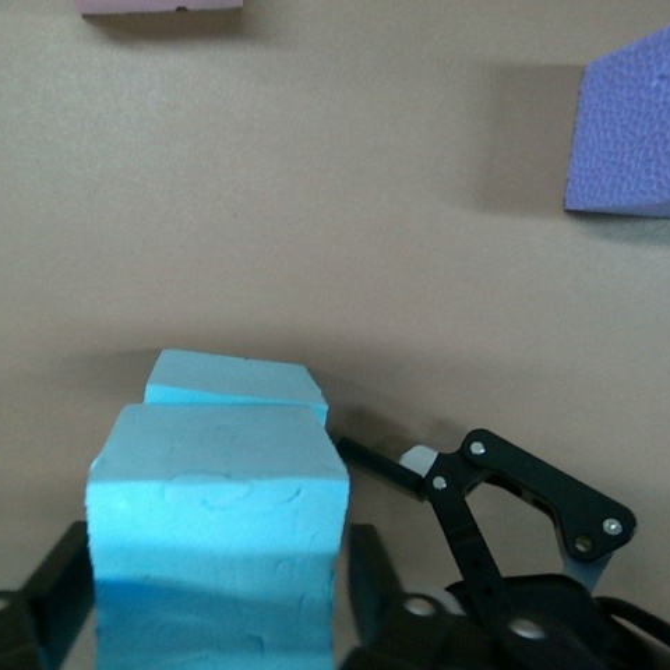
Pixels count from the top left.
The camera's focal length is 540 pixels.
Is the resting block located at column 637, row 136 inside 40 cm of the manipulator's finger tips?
Yes

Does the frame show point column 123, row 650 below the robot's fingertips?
Yes

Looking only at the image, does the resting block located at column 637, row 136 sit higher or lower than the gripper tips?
Higher

